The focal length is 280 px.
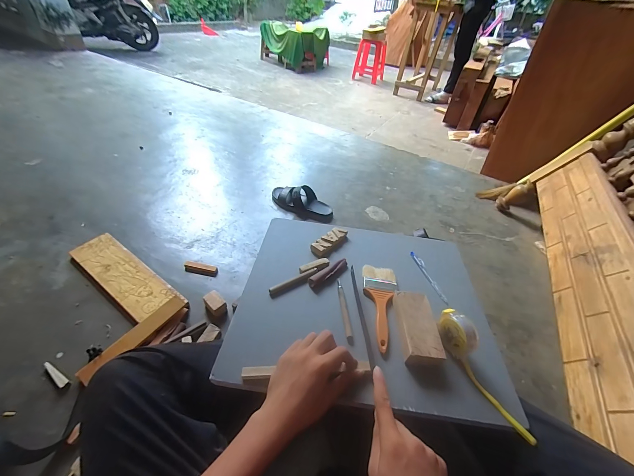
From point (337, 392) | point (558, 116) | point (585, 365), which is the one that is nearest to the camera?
point (337, 392)

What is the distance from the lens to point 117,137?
5.220 ft

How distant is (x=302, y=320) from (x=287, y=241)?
197mm

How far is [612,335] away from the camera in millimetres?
520

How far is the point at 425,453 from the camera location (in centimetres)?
31.3

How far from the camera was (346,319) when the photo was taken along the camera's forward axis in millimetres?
500

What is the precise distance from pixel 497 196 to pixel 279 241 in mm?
1207

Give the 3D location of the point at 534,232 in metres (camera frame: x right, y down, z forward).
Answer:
(0.933, -0.025, 1.191)

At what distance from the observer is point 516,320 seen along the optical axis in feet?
2.777

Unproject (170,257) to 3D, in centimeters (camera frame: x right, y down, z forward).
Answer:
(-47.0, 6.3, 89.4)

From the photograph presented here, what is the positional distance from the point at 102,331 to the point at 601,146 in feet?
5.598

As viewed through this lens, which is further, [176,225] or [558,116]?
[558,116]

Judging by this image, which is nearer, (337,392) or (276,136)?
(337,392)

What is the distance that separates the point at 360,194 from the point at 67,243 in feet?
3.622

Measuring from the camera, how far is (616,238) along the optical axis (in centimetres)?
66.5

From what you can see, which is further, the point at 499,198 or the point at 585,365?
the point at 499,198

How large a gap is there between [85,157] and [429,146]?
98.36 inches

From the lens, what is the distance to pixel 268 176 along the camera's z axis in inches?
53.81

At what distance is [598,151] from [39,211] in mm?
2005

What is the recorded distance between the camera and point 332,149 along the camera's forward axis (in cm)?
166.0

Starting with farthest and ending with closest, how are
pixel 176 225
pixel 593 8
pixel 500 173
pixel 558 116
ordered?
pixel 500 173
pixel 558 116
pixel 593 8
pixel 176 225

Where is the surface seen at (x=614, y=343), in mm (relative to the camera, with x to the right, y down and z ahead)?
(542, 192, 507)

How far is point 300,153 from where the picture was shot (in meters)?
1.605
